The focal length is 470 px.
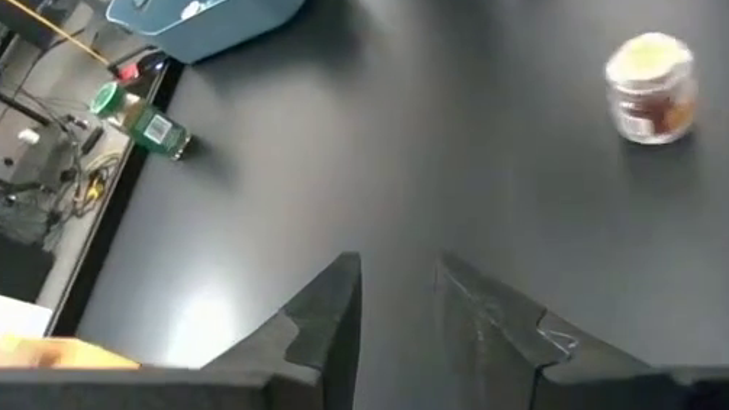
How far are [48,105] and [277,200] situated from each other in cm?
383.2

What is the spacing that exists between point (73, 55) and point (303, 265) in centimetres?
464.3

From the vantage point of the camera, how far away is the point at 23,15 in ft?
13.54

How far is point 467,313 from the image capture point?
0.08 m

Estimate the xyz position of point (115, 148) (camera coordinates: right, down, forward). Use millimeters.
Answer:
(-1543, -350, 2849)

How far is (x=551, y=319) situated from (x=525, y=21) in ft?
1.20

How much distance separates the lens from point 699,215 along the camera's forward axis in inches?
9.84

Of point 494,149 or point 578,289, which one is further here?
point 494,149

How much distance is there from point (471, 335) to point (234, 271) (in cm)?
37.3

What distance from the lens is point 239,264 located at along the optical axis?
1.399 ft

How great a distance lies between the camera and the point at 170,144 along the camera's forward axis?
56.6 centimetres

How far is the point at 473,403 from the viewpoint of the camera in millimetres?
84

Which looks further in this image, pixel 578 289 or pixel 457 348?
pixel 578 289

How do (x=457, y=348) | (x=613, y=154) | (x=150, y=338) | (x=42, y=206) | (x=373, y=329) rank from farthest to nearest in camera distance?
1. (x=42, y=206)
2. (x=150, y=338)
3. (x=373, y=329)
4. (x=613, y=154)
5. (x=457, y=348)

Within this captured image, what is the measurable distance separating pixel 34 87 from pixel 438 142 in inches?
200.14

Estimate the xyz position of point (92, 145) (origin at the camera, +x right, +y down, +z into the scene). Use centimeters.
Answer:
(-182.0, -39.7, 306.8)

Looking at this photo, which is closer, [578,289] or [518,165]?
[578,289]

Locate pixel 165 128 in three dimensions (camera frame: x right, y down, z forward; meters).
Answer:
(-0.240, -0.093, 0.557)

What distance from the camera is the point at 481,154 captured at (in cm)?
34.1

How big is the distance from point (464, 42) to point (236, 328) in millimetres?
312

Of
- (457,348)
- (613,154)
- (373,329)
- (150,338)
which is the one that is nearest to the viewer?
(457,348)

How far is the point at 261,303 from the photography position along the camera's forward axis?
15.34 inches

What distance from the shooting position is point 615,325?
0.25m
